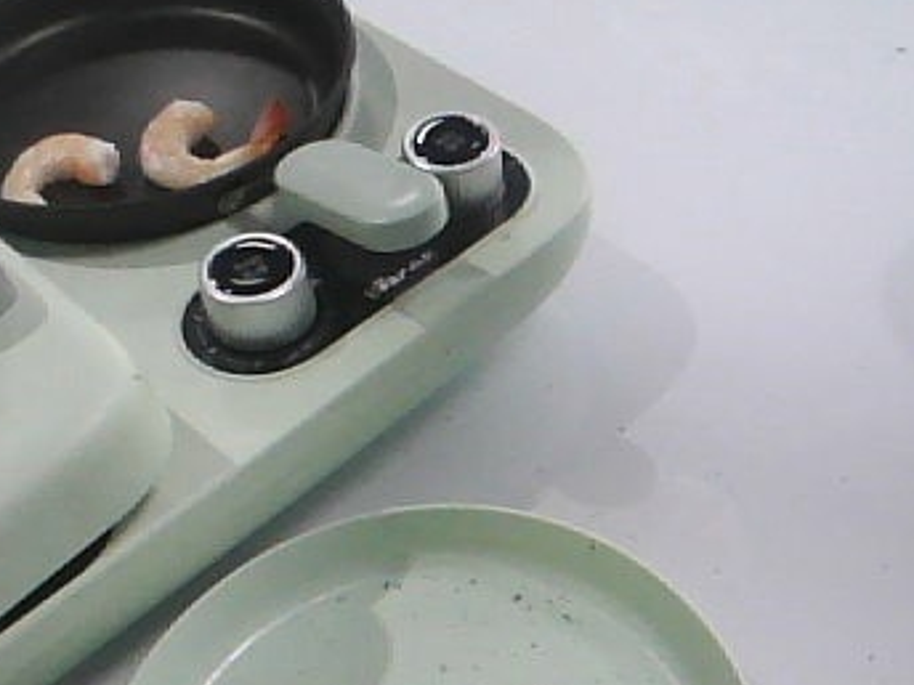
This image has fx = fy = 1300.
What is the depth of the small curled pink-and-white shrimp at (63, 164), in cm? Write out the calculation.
True size ≈ 4.1 cm
Endpoints: (3, 182), (115, 149)
Apparent size = √((115 - 3)² + (182 - 149)²) = 117 px
Distance = focal length × true size / apparent size = 1300 × 4.1 / 117 = 45.6 cm
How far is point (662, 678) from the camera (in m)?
0.386
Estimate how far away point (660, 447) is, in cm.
44.9
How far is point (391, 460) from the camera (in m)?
0.448
